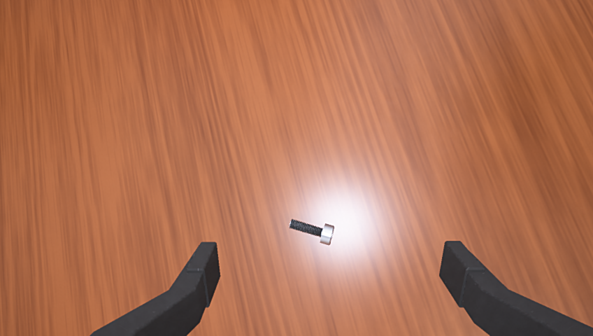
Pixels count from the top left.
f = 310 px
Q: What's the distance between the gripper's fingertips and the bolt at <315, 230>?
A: It measures 5.0 centimeters.
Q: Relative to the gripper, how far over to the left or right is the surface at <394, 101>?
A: Approximately 4.5 centimeters to the right.
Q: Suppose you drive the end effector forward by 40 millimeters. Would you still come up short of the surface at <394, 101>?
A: yes
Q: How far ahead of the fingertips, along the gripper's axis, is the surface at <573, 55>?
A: Around 8.3 centimeters forward.
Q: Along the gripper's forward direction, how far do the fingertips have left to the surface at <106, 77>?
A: Roughly 12.9 centimeters.
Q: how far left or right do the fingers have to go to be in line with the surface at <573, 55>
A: Approximately 14.4 centimeters to the right.
